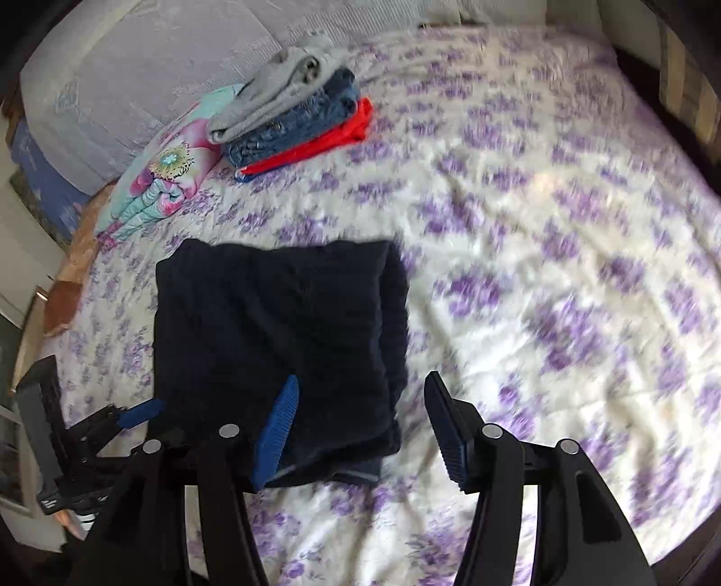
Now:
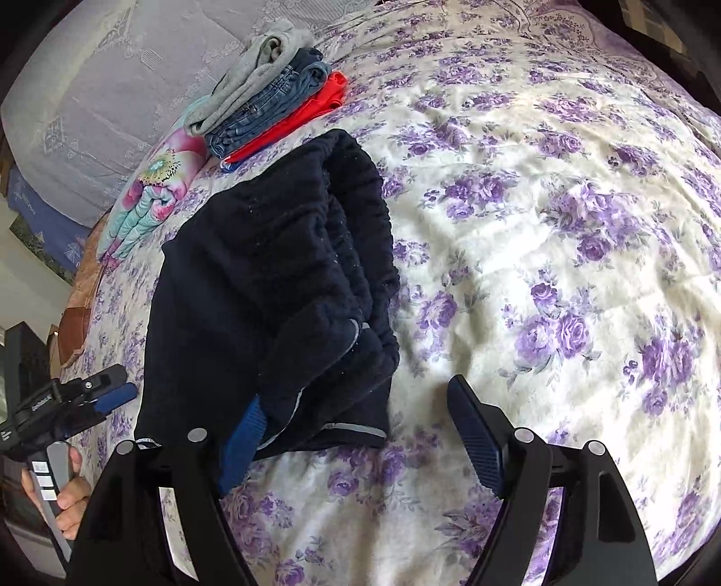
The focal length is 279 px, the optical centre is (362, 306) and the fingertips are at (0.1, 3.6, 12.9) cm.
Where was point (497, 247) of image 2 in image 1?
[483, 351]
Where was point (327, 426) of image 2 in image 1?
[336, 473]
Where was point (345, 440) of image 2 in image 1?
[347, 480]
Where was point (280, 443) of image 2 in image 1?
[292, 478]
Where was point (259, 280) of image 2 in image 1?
[302, 354]
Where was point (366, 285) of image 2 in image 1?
[387, 382]
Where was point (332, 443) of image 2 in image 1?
[336, 480]
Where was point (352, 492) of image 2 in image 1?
[349, 513]
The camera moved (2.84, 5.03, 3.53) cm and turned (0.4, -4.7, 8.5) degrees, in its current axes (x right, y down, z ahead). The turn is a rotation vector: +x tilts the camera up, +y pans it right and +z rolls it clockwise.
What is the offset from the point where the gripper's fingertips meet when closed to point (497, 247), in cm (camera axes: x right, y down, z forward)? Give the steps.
Same point in image 1: (483, 351)
Lens distortion: too large to triangulate
Depth by eye ≈ 13.6 cm
Right of the camera ≈ 7.4 cm
Down from the camera ≈ -3.2 cm
From the fingertips = (right, down, depth) - fingertips = (7.4, -3.2, 13.6) - (0.1, 3.6, 12.9) = (7.3, -6.8, 0.7) cm
Would the fingertips close on that exact spot? no
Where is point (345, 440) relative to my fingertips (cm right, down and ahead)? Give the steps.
Same point in image 1: (347, 480)
Lens distortion: too large to triangulate
Depth by eye ≈ 11.1 cm
Right of the camera ≈ -0.7 cm
Down from the camera ≈ 5.8 cm
From the fingertips = (right, down, depth) - fingertips = (-0.7, 5.8, 11.1) - (0.1, 3.6, 12.9) = (-0.8, 2.2, -1.8) cm
Would the fingertips close on that exact spot? maybe
